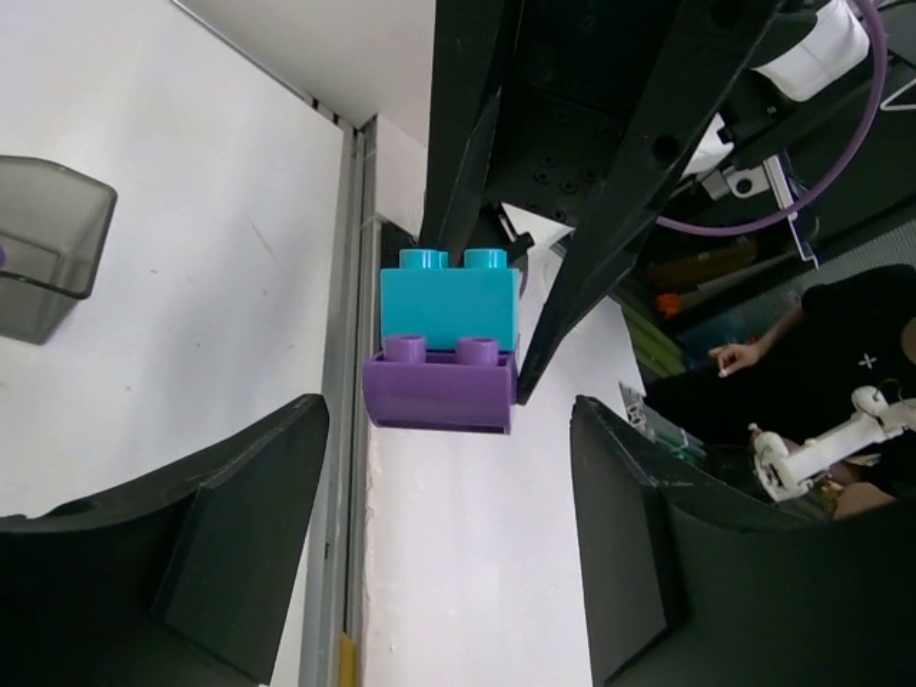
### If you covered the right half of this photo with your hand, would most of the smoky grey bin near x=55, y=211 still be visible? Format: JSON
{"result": "yes"}

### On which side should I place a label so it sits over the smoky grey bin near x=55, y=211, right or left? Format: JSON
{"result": "left"}

